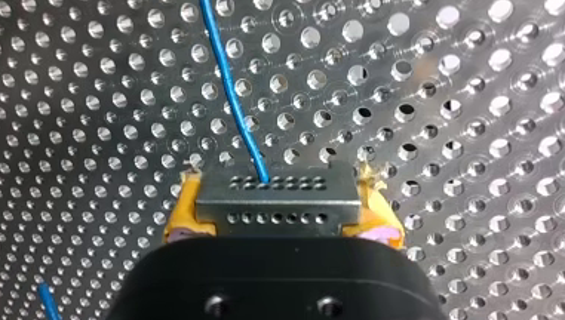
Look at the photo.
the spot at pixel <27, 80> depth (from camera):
28.0cm
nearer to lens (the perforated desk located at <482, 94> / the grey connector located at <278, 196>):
the grey connector
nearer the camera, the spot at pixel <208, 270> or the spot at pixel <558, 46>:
the spot at pixel <208, 270>
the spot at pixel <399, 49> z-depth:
20.3cm
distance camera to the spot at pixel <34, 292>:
37.8cm
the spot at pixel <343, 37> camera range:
20.9cm
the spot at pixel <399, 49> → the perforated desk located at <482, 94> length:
4.1cm
